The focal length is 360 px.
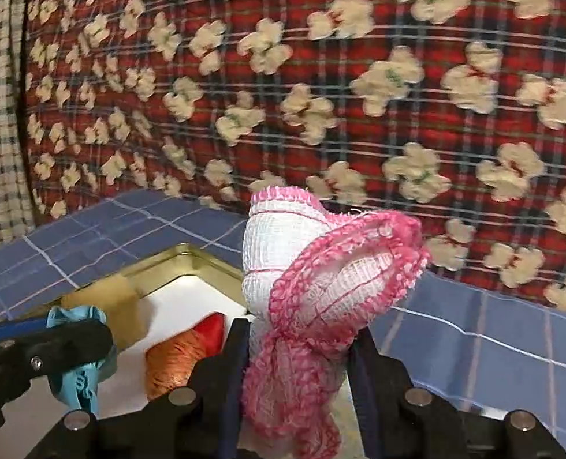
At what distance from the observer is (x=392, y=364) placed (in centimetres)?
9.2

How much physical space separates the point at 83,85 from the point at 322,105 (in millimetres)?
607

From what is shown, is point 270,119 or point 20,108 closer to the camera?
point 270,119

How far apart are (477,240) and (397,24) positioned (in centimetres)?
26.8

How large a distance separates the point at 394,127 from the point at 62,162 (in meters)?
0.819

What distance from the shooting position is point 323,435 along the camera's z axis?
96 mm

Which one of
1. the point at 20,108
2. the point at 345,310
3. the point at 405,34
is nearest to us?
the point at 345,310

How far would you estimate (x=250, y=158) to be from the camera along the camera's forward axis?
48.7cm

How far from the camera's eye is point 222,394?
8.0cm

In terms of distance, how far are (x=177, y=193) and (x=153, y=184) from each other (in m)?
0.070

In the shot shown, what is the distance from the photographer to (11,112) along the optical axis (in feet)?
2.392

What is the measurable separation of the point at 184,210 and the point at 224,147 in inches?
5.36

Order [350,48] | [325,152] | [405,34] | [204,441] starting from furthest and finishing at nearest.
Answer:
1. [325,152]
2. [350,48]
3. [405,34]
4. [204,441]

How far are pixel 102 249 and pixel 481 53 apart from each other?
20.56 inches

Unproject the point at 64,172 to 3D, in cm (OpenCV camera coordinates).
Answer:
(-57.4, -15.2, 80.0)

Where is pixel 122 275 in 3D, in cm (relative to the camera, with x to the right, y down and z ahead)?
(-15.8, 4.4, 32.2)

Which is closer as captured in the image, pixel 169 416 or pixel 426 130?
pixel 169 416

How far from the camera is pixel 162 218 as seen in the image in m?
0.542

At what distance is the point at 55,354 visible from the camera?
0.111 metres

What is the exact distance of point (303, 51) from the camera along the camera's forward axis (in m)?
0.379

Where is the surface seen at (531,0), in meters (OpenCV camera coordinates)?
(0.244, -0.233, 0.233)

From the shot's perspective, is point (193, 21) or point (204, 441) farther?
point (193, 21)

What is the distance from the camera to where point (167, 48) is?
0.477 m
